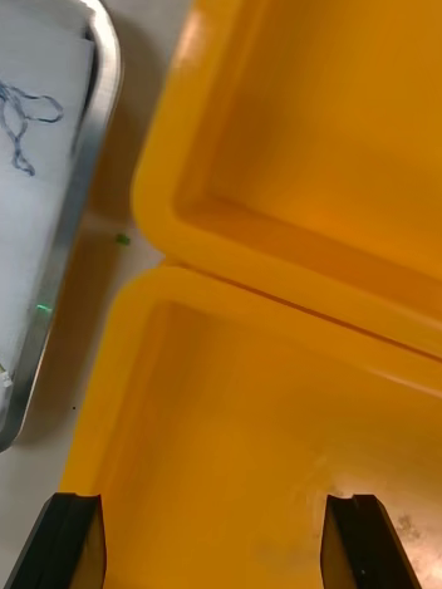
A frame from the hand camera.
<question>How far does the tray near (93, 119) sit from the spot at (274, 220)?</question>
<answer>About 10.0 cm</answer>
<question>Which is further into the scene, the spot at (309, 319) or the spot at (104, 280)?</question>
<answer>The spot at (104, 280)</answer>
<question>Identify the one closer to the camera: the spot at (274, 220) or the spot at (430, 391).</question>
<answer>The spot at (430, 391)</answer>
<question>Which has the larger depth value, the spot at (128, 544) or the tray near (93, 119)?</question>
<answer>The spot at (128, 544)</answer>
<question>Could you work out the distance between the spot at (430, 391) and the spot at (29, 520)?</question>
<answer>About 27.2 cm</answer>
